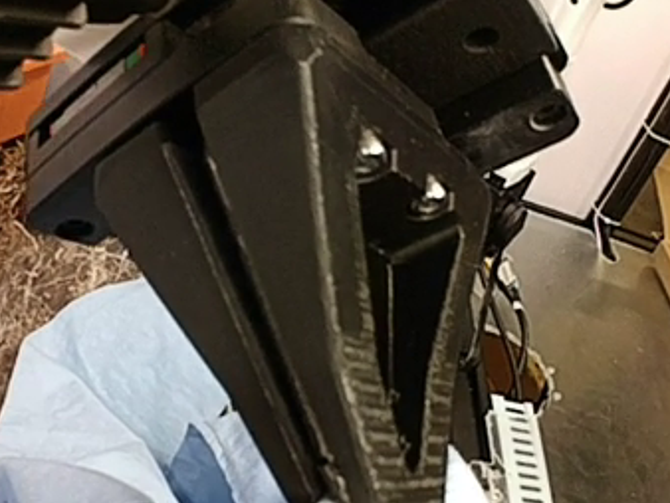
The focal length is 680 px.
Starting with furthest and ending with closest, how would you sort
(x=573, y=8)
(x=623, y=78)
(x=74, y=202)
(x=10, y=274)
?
(x=623, y=78), (x=10, y=274), (x=573, y=8), (x=74, y=202)

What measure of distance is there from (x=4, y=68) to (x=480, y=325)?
0.532 metres

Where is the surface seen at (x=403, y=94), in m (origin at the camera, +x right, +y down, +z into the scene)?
(0.012, -0.028, 0.117)

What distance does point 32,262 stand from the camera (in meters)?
0.495

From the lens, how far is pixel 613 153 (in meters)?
0.769

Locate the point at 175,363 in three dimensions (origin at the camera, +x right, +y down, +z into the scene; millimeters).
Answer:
(-107, 74, 443)

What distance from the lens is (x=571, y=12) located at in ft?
1.322

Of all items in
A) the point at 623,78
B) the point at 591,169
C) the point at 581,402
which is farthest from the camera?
the point at 591,169

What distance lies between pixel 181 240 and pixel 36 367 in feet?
1.109

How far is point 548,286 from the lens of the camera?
68.1cm

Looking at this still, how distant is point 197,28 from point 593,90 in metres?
0.702

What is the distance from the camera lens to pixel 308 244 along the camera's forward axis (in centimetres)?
9.4

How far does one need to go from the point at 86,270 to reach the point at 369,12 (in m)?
0.444

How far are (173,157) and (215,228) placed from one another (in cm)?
1.3

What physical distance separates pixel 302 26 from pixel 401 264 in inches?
2.03

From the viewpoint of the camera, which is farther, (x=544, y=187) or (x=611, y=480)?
(x=544, y=187)

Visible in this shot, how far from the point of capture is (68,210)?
0.409 feet

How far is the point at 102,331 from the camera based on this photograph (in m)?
0.437

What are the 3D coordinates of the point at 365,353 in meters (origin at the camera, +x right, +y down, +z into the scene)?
(0.004, 0.015, 0.097)

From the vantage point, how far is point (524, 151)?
0.138 meters

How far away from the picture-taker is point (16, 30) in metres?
0.077

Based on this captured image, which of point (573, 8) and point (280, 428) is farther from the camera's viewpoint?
point (573, 8)

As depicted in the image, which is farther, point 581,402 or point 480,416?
point 581,402
